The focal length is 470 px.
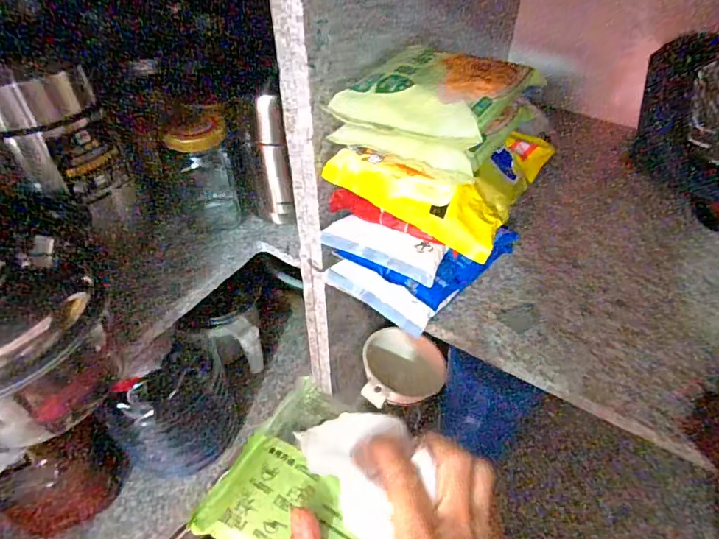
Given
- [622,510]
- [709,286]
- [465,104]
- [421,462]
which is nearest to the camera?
[421,462]

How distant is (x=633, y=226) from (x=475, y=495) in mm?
417

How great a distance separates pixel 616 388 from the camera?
415 millimetres

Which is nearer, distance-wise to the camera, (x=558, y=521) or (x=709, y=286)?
(x=709, y=286)

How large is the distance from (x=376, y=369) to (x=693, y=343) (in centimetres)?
43.7

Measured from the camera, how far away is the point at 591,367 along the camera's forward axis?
43.0 cm

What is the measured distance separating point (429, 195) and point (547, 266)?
199 millimetres

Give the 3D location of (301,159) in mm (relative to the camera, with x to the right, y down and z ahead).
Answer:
(-52, -98, 422)

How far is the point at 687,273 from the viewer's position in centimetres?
51.7

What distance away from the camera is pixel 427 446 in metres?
0.296

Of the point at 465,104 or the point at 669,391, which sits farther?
the point at 669,391

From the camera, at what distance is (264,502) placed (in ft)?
1.010

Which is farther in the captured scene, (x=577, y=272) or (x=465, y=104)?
(x=577, y=272)

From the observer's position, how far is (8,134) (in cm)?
40.4

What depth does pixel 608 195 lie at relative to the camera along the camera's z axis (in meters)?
0.616

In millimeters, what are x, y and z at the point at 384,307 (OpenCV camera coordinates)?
(25, 37, 464)

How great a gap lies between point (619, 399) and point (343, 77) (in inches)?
14.30

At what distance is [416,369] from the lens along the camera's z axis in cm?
73.6

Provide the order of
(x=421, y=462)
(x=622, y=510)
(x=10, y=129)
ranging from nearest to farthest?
(x=421, y=462) → (x=10, y=129) → (x=622, y=510)

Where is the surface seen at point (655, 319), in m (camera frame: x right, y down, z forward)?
(0.295, 0.050, 0.471)

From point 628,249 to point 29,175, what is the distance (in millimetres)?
622

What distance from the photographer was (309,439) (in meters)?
0.333

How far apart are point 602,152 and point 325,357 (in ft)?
1.528
